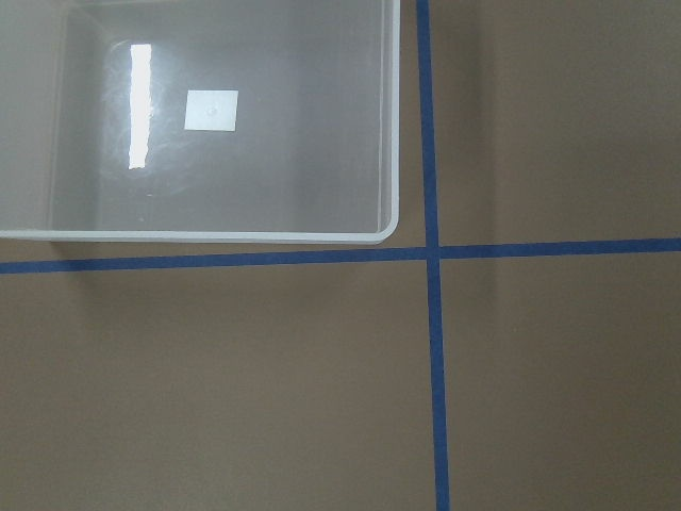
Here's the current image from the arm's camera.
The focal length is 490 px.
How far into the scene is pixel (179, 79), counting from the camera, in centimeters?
42.6 cm
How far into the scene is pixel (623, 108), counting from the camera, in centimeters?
38.1 cm
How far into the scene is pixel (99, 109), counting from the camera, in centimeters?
43.3 cm
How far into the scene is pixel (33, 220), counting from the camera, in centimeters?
42.2 cm
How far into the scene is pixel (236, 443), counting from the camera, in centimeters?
39.6 cm
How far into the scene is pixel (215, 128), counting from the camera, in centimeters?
41.8 cm
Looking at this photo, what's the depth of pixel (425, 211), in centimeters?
39.3 cm
